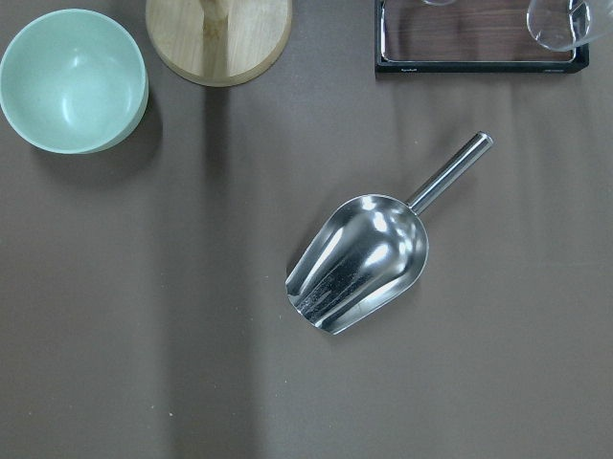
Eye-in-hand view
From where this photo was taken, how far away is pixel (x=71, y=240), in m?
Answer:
0.447
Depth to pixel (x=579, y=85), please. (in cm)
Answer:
45.3
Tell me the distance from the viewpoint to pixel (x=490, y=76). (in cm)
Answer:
45.5
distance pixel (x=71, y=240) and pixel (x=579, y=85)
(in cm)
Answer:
54.2
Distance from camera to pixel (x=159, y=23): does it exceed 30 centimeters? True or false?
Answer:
True
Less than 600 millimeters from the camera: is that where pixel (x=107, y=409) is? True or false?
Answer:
True
